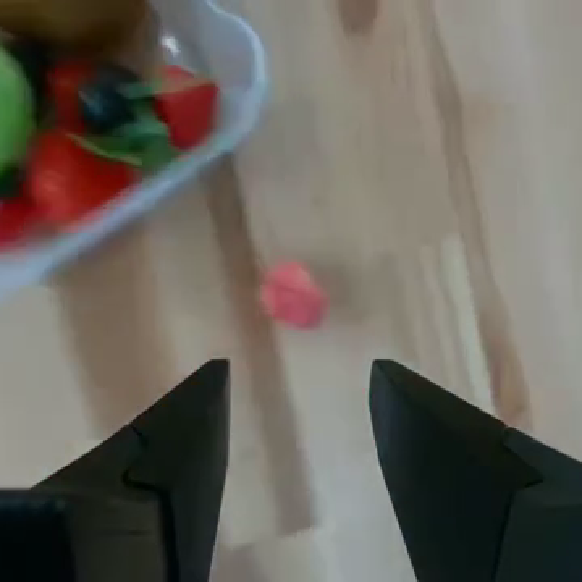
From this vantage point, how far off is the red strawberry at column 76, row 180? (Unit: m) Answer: 0.187 meters or so.
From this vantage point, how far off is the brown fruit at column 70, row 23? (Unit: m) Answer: 0.174 meters or so.
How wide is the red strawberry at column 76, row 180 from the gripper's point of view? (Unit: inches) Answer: 1.2 inches
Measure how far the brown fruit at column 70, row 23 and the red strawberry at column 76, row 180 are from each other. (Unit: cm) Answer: It comes to 5.2 centimeters.
